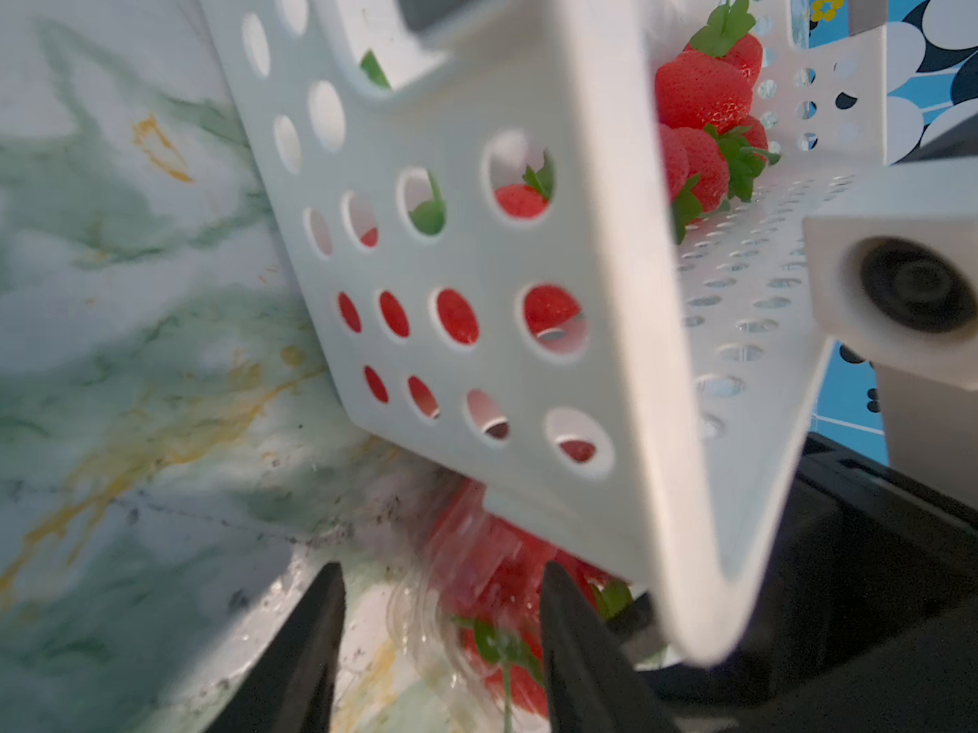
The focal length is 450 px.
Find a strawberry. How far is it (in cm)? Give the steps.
Pixel: (705, 158)
Edges: (696, 129), (718, 205)
Span in the image = sqrt((718 - 696)**2 + (205 - 129)**2) = 79 px
Physical span ~ 3.2 cm
Distance from the camera = focal length * physical span / span in the image = 450 * 3.2 / 79 = 18.2 cm
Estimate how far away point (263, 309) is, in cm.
9.8
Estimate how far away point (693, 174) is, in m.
0.186
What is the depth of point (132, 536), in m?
0.083
